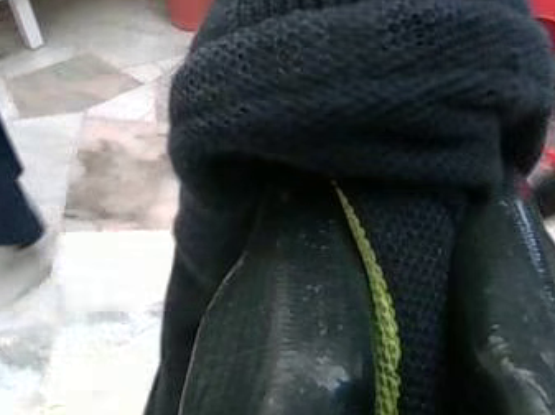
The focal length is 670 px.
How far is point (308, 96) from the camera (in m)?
0.065
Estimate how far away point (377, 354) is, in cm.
6.3
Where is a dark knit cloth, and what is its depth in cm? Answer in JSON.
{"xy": [371, 56], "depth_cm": 6.6}
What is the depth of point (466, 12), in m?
0.069
